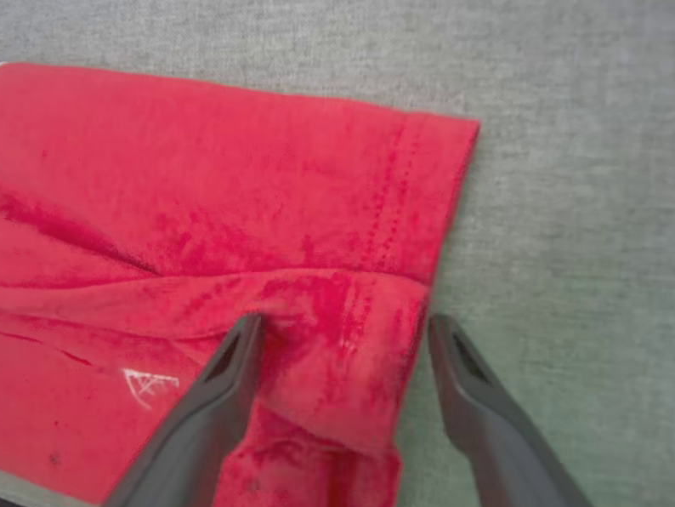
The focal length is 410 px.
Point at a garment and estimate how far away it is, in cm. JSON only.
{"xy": [138, 195], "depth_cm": 12.3}
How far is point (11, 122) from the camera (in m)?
0.128
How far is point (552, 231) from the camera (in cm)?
10.1
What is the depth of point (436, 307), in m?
0.109
